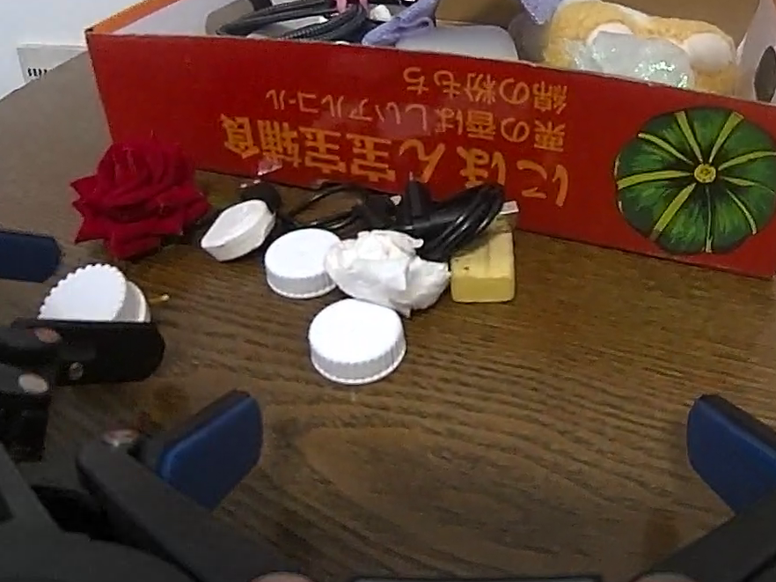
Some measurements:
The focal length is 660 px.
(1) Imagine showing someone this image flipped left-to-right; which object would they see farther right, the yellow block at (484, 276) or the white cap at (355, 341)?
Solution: the white cap
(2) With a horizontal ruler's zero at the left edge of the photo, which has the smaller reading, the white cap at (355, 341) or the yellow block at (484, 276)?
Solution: the white cap
